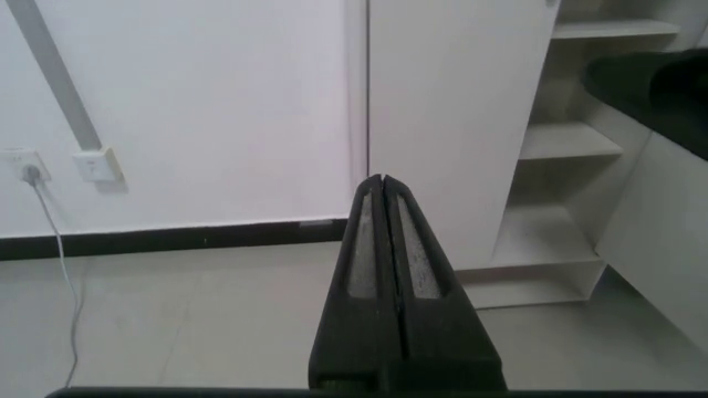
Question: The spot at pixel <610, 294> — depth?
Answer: 750 millimeters

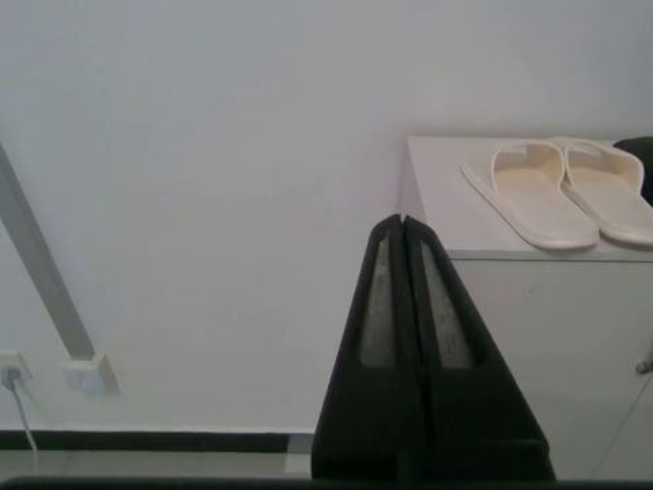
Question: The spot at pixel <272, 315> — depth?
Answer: 701 millimeters

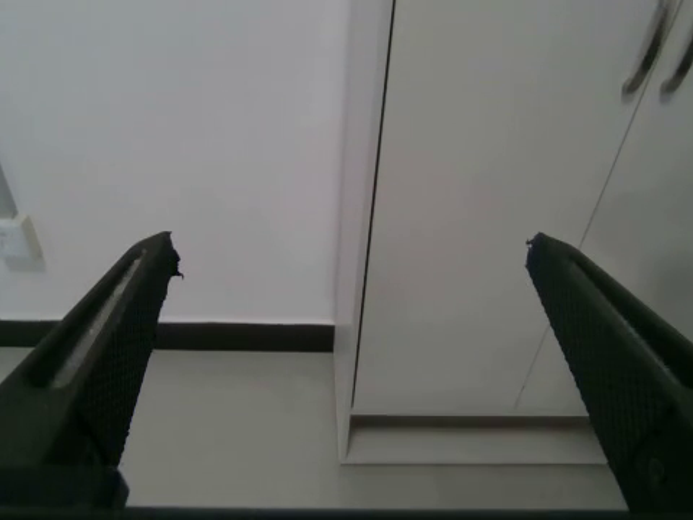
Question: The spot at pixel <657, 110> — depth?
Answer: 428 millimeters

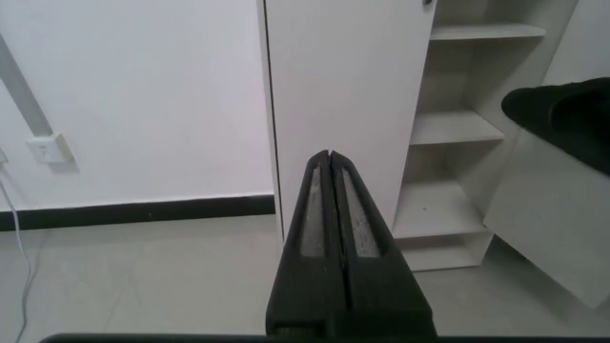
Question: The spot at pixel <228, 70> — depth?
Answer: 644 millimeters

